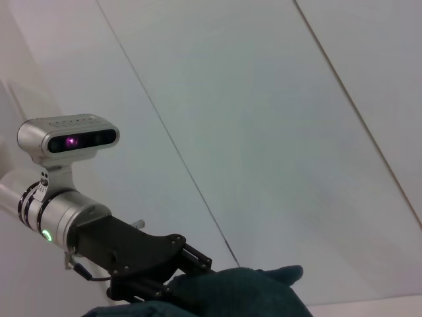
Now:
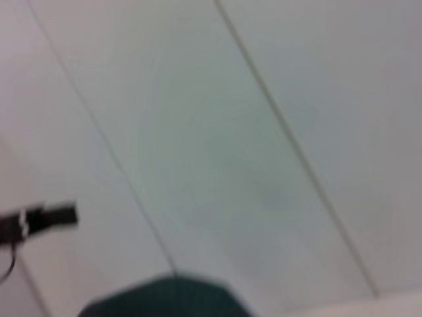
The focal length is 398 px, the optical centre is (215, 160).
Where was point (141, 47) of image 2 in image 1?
[204, 23]
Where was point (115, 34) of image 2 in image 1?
[177, 10]
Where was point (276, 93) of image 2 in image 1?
[351, 67]
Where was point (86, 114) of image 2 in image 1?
[147, 93]
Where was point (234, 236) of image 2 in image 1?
[297, 219]
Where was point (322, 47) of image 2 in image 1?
[407, 14]
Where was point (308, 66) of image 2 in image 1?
[390, 36]
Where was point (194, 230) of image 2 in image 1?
[254, 212]
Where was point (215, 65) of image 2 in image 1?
[283, 38]
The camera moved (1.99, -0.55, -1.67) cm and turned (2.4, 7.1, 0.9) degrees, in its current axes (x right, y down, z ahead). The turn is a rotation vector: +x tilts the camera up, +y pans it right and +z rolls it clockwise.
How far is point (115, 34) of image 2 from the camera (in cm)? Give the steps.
In image 1: (177, 10)
Lens distortion: small
With the camera's turn undone = (177, 10) rotated by (-2.4, -7.1, -0.9) degrees = (125, 27)
Disparity in x = 125 - 115 = 10 px
Pixels from centre = 125 - 215 = -90 px
Depth = (focal length * move right - pixels from centre * move ahead) / disparity = (398 * 1.99 - (-90) * (-1.67)) / 10 = (792.02 - 150.3) / 10 = 641.72 / 10 = 64.2 cm
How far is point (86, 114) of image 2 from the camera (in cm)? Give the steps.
In image 1: (147, 93)
Lens distortion: small
With the camera's turn undone = (147, 93) rotated by (-2.4, -7.1, -0.9) degrees = (95, 110)
Disparity in x = 95 - 86 = 9 px, too small to triangulate
Depth by eye ≈ 75.9 cm
